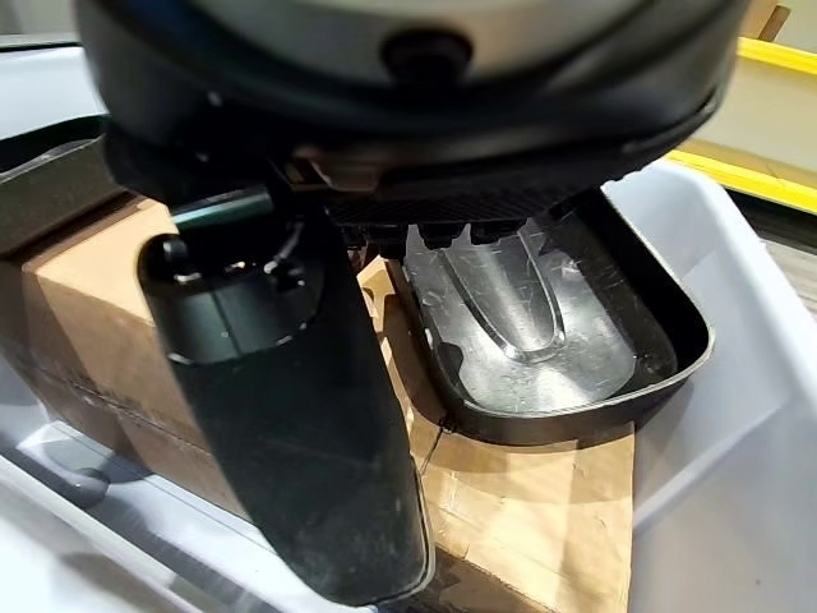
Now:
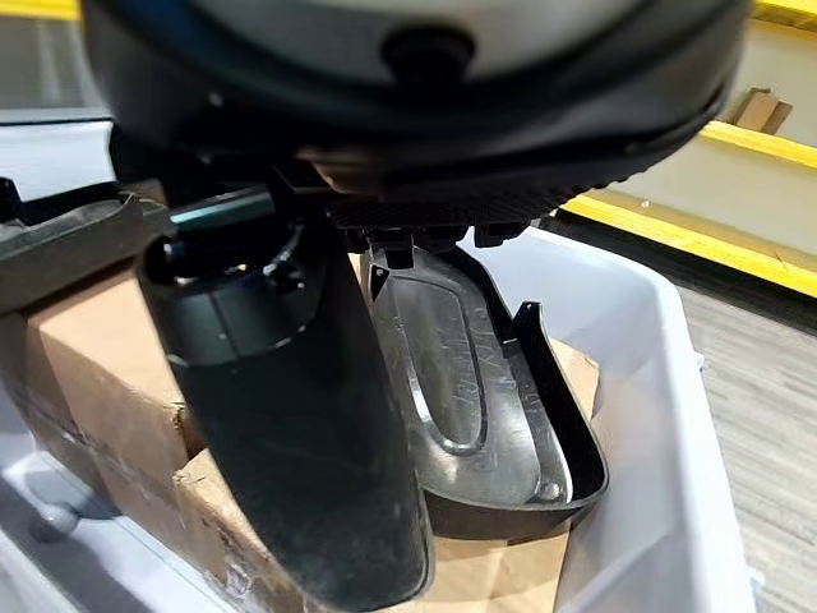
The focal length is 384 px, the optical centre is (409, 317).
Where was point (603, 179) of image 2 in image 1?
on the gripper
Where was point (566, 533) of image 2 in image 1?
[636, 433]
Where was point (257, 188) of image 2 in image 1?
on the gripper
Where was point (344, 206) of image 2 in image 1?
on the gripper
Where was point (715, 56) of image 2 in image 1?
on the gripper
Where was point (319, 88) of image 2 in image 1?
on the gripper
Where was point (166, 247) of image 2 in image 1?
on the gripper
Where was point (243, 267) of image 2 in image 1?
on the gripper
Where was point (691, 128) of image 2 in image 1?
on the gripper
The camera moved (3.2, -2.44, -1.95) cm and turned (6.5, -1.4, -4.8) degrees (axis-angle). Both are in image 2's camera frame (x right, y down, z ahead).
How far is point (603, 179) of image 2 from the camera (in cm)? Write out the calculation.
Same point in image 1: it moves with the camera, so can't triangulate
Depth by eye: about 6.0 cm
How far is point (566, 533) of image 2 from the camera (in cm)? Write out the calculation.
Same point in image 1: (636, 433)
Lens distortion: small
With the camera's turn undone = (636, 433) rotated by (-6.5, 1.4, 4.8) degrees = (647, 505)
Disparity in x = 647 - 566 = 81 px
Pixels from centre = 647 - 409 = 238 px
Depth = (focal length * move right - pixels from centre * move ahead) / disparity = (384 * 3.2 - 238 * (-1.95)) / 81 = (1228.8 - (-464.1)) / 81 = 1692.9 / 81 = 20.9 cm
